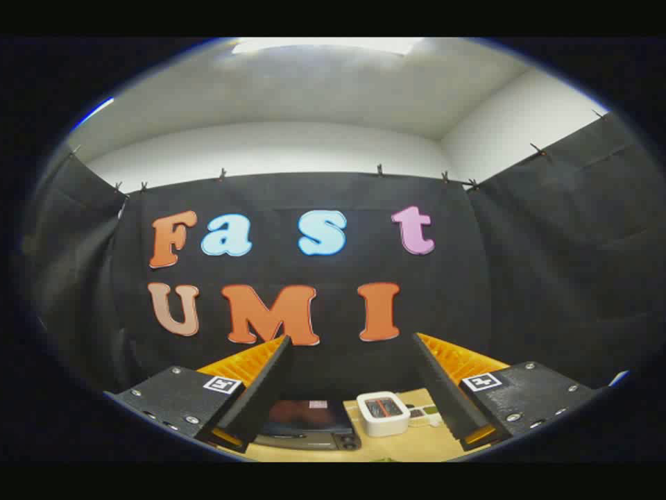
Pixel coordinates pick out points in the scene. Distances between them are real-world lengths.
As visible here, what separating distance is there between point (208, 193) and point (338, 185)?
1.905 feet

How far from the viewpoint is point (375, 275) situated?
2.792 feet

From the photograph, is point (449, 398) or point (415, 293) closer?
point (449, 398)

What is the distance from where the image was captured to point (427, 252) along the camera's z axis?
0.895 meters

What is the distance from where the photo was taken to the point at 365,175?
3.136 ft

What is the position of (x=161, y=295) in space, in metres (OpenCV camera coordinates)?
(-0.750, 0.211, 0.760)

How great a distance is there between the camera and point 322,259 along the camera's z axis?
0.849 meters

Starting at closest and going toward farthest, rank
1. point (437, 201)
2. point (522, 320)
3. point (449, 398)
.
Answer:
point (449, 398), point (522, 320), point (437, 201)

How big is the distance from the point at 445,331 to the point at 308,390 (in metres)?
0.636

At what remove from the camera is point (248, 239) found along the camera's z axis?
0.841 meters

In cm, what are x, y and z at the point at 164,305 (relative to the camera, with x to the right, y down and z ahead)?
(-73.3, 25.6, 75.2)

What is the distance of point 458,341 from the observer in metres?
0.808

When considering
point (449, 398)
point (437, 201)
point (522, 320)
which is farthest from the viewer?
point (437, 201)

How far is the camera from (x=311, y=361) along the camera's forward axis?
2.491 ft

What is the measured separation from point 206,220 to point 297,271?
1.527 ft

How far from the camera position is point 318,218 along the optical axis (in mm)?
881

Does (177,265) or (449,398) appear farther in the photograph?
(177,265)

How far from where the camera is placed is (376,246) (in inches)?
34.56

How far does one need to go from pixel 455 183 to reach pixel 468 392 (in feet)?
4.006

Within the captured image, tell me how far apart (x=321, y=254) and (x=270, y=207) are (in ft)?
0.995

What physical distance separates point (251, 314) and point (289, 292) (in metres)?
0.181

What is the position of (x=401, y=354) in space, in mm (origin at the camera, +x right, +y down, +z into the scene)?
(266, 479, 790)

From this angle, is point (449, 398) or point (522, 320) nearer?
point (449, 398)
